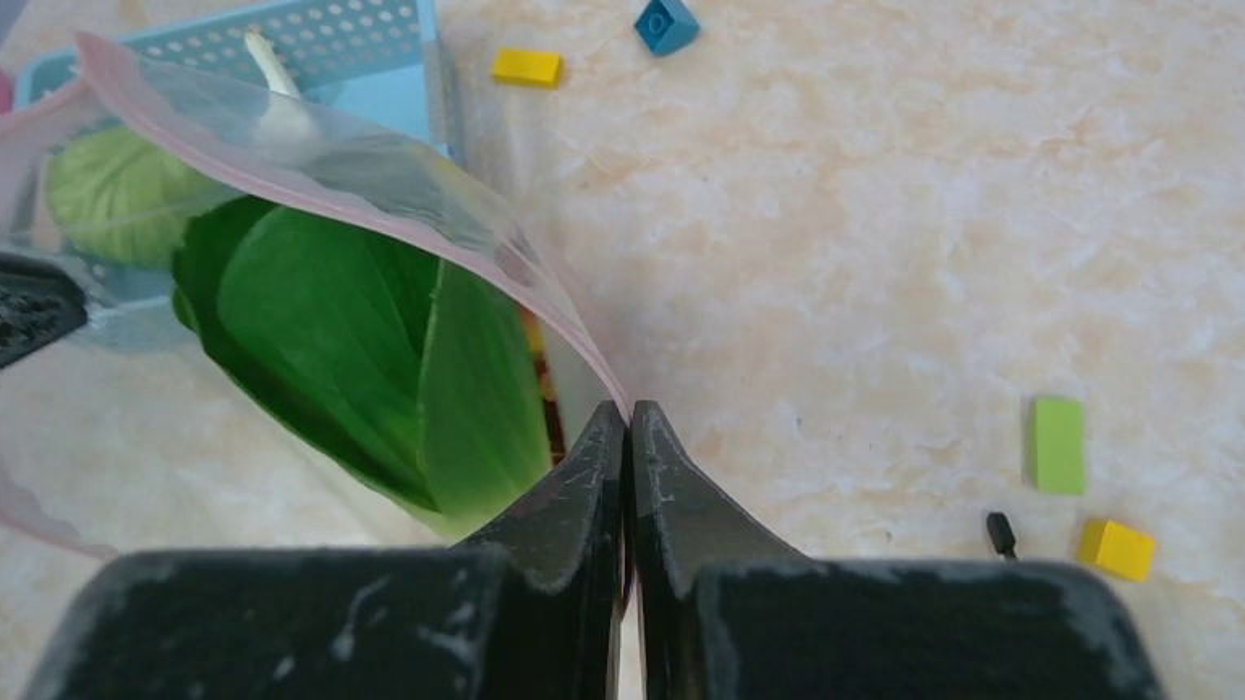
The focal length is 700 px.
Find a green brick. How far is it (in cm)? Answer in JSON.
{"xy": [1056, 412], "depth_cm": 40.8}
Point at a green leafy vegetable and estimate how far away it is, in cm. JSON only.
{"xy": [365, 339], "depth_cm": 18.4}
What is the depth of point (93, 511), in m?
0.47
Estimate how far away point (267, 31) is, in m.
0.49
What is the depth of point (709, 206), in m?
0.49
